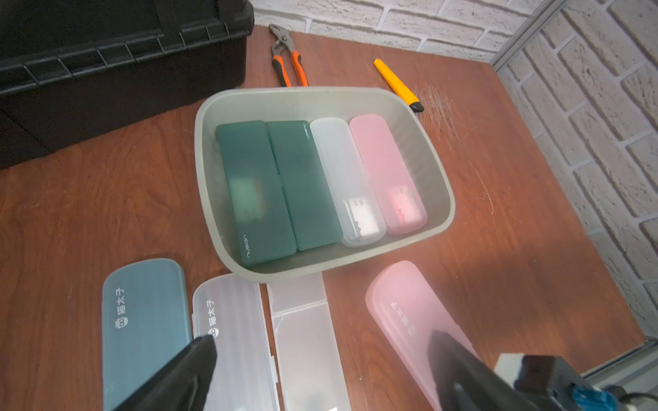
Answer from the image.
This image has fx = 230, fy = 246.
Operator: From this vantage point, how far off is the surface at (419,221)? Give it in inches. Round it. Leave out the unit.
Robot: 14
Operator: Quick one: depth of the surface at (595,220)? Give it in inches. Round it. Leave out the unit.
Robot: 21
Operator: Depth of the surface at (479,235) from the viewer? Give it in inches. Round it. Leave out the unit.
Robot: 17
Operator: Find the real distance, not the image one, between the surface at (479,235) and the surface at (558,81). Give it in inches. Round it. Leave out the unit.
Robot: 19
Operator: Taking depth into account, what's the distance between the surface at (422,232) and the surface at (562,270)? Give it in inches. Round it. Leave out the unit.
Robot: 14
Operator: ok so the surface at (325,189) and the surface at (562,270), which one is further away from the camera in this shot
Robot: surface at (562,270)
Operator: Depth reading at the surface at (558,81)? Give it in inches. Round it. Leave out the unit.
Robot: 23
